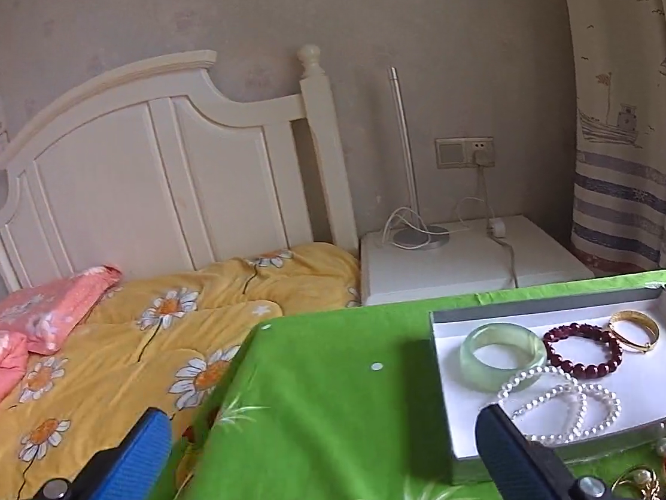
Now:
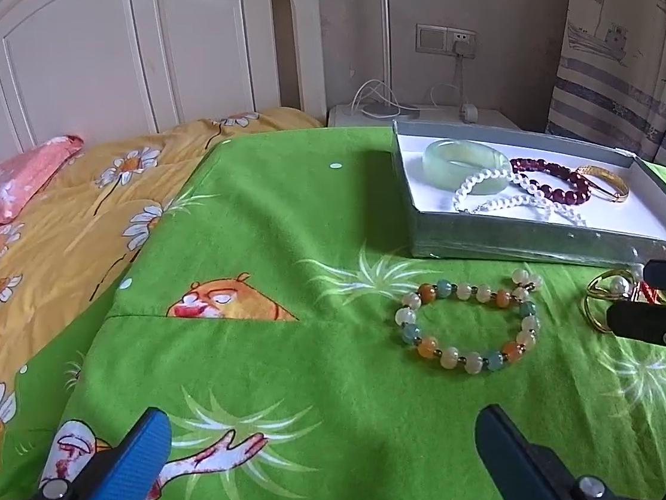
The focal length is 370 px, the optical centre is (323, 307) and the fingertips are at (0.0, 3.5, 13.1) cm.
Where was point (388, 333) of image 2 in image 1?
out of view
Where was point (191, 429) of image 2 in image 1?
out of view
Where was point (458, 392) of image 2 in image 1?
out of view
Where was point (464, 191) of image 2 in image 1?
[500, 402]
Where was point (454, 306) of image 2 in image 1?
out of view
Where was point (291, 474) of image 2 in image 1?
out of view
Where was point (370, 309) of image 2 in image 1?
out of view
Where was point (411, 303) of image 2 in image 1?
out of view
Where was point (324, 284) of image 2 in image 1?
out of view
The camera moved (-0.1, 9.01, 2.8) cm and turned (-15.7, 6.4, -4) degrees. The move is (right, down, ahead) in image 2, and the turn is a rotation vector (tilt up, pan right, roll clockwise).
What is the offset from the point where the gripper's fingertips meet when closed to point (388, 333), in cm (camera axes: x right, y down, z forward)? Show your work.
Match in image 1: out of view, so can't triangulate
Depth ≈ 17.9 cm
Right of the camera = (x - centre x) * depth / focal length = (388 - 323) * 17.9 / 370 = 3.1 cm
Down from the camera = (y - centre y) * depth / focal length = (333 - 307) * 17.9 / 370 = 1.3 cm
From the fingertips = (right, down, depth) - fingertips = (3.1, 1.3, 17.9) - (0.0, 3.5, 13.1) = (3.1, -2.2, 4.8) cm
Between the fingers? no
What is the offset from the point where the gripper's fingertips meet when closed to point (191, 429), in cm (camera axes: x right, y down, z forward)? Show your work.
Match in image 1: out of view, so can't triangulate
Depth ≈ 15.1 cm
Right of the camera ≈ -5.9 cm
Down from the camera ≈ 5.4 cm
From the fingertips = (right, down, depth) - fingertips = (-5.9, 5.4, 15.1) - (0.0, 3.5, 13.1) = (-5.9, 1.9, 2.0) cm
Between the fingers? no
